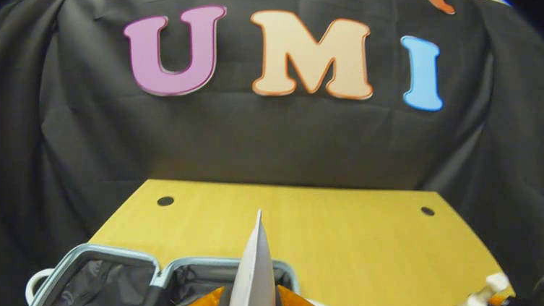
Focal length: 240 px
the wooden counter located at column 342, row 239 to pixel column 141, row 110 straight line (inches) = 27.1
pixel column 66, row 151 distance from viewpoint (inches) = 23.3
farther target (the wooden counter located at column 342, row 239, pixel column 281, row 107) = pixel column 281, row 107
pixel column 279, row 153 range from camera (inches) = 26.8
